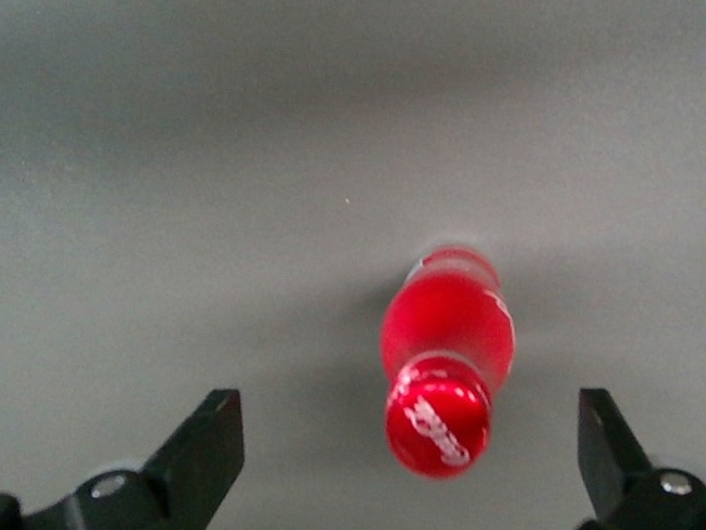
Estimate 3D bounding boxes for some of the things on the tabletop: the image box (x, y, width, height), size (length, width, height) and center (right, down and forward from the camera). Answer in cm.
1. red bottle: [381, 246, 134, 232]; [4.3, 4.1, 18.2]; [3.7, 1.5, 22.7] cm

